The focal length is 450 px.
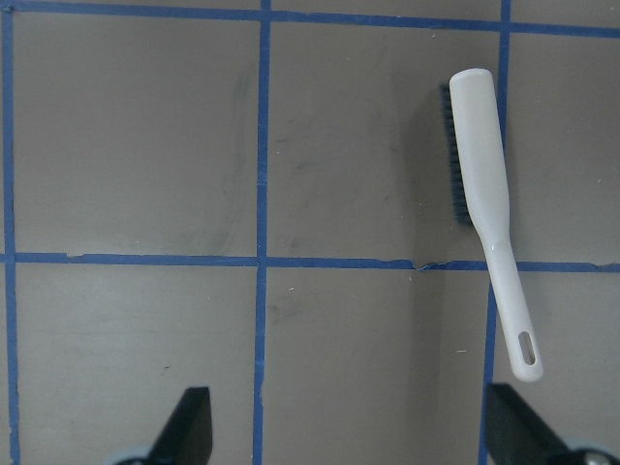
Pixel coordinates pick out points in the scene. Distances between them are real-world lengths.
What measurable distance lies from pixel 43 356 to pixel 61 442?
0.091m

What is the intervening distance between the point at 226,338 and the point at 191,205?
0.138m

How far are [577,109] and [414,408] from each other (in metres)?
0.349

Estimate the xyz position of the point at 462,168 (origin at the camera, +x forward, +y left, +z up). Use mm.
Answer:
(405, -133, 56)

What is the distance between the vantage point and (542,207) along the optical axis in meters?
0.459

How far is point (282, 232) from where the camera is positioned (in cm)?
44.8

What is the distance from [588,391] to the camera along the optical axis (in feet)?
1.565

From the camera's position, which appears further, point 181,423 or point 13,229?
point 13,229

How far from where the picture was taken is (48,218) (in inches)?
17.15

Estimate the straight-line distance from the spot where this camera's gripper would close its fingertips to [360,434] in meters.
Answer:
0.347

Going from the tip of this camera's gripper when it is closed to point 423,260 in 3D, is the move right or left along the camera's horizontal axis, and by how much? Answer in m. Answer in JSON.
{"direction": "right", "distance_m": 0.099}

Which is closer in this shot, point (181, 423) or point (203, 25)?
point (181, 423)

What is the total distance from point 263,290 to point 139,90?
0.748ft

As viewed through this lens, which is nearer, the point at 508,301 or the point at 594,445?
the point at 508,301

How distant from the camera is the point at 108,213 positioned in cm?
43.8

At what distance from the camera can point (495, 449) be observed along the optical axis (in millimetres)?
136

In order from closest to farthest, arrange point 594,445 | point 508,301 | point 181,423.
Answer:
point 181,423 → point 508,301 → point 594,445

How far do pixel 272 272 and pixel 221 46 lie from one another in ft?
0.738

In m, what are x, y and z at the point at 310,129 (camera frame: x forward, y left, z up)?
(0.441, 0.005, 0.099)

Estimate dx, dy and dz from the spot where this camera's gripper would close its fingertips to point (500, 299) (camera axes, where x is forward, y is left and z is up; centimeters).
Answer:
(22.9, -14.9, -0.1)

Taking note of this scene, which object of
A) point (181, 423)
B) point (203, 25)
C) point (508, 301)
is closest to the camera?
point (181, 423)

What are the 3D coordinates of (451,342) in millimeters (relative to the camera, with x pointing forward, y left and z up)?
(465, -141, -117)

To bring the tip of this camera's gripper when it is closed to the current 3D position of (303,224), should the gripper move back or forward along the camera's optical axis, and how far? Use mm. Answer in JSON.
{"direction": "forward", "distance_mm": 288}

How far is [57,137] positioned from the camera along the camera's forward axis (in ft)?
1.410

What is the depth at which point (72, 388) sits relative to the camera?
0.450 metres

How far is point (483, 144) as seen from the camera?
1.297 feet

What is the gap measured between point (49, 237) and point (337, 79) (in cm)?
32.1
